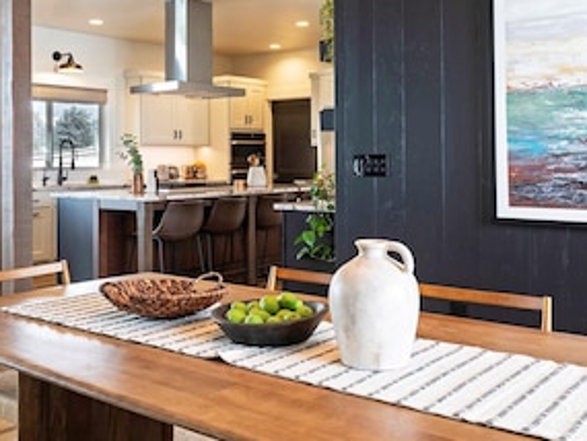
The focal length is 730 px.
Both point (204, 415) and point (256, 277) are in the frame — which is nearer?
point (204, 415)

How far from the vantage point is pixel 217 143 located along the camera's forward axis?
363 inches

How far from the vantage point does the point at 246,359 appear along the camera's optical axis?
1.68m

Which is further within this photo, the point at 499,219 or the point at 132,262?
the point at 132,262

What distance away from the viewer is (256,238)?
6.71 metres

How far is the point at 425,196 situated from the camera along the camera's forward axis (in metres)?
3.44

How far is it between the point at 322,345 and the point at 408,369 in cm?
28

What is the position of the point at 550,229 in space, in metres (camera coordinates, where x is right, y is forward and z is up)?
(1.07, 3.07, -0.03)

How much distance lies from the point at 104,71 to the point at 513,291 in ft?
21.1

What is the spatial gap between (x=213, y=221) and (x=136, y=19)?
2.64m

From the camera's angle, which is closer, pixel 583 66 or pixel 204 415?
pixel 204 415

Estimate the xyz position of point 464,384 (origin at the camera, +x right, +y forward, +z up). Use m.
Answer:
(0.34, 1.51, -0.32)

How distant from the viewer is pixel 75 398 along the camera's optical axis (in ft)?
7.50

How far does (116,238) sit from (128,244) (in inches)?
6.2

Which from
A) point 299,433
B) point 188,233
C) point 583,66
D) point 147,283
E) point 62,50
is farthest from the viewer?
point 62,50

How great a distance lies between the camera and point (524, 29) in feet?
9.94

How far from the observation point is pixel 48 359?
171 centimetres

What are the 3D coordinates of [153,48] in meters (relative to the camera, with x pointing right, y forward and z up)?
(-1.73, 8.91, 2.13)

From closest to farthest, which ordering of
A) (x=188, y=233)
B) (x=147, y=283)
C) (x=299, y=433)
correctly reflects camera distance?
(x=299, y=433) < (x=147, y=283) < (x=188, y=233)

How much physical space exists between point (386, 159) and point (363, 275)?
2.08 meters

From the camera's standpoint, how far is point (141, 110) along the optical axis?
8.51 m

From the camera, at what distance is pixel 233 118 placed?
915cm

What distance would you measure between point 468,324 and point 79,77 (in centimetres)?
699
